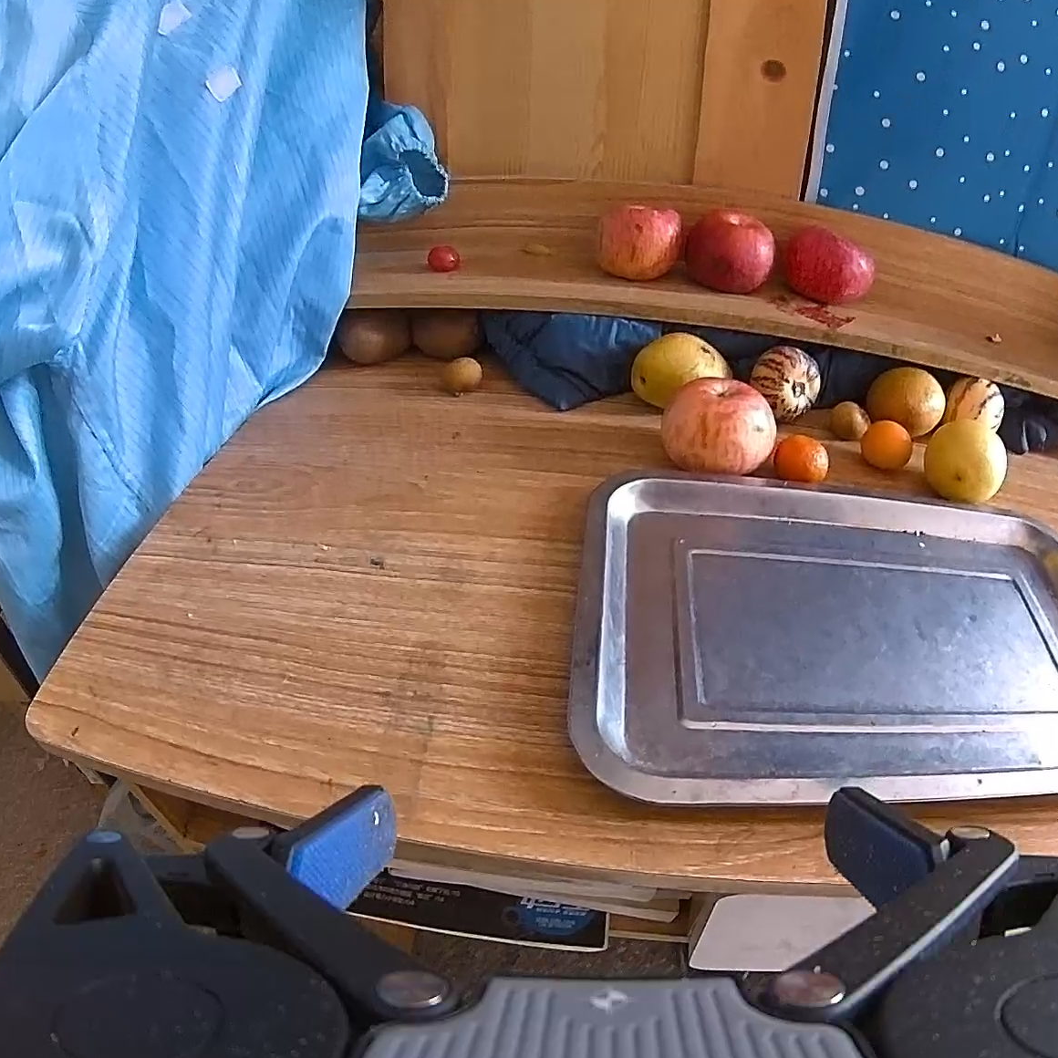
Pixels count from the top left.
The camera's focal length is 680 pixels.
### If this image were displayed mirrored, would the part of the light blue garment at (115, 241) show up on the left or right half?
right

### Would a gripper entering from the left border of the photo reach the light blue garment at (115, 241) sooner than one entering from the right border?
yes

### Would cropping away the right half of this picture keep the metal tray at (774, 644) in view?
no

